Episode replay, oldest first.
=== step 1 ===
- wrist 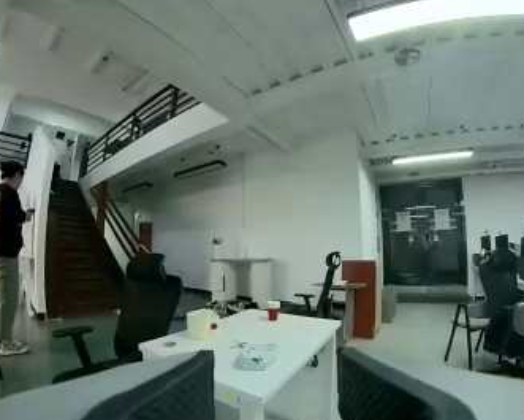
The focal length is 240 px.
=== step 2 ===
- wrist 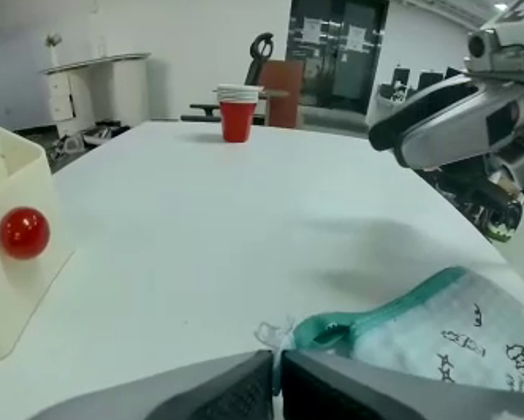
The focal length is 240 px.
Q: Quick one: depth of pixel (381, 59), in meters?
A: 3.84
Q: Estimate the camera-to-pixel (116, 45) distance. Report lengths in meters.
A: 1.95
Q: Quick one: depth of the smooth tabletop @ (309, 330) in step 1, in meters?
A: 1.04
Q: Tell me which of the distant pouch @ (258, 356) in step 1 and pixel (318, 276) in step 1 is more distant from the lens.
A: pixel (318, 276) in step 1
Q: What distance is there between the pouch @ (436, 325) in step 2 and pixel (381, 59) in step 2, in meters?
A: 5.18
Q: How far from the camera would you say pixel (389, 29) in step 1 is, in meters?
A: 1.17
